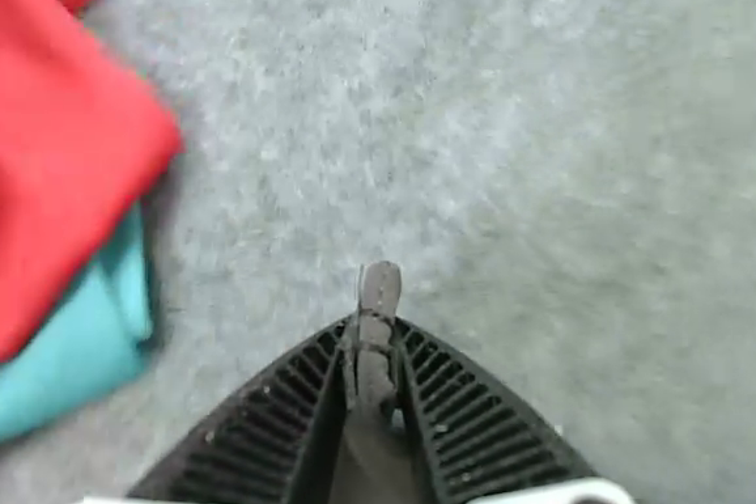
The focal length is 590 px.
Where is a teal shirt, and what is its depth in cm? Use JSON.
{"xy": [79, 342], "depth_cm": 15.3}
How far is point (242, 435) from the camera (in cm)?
9.2
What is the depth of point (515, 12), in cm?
18.6
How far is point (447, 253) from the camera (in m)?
0.183
